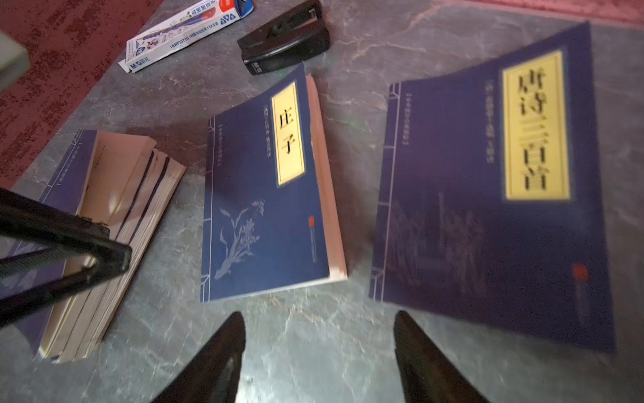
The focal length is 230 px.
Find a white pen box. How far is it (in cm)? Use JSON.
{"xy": [185, 34], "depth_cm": 32.1}
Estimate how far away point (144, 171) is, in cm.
22.4
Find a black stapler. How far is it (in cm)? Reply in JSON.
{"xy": [285, 37], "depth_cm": 25.3}
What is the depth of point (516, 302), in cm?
14.4
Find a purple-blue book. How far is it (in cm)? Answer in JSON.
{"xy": [488, 209], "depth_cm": 16.4}
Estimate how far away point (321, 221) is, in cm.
16.3
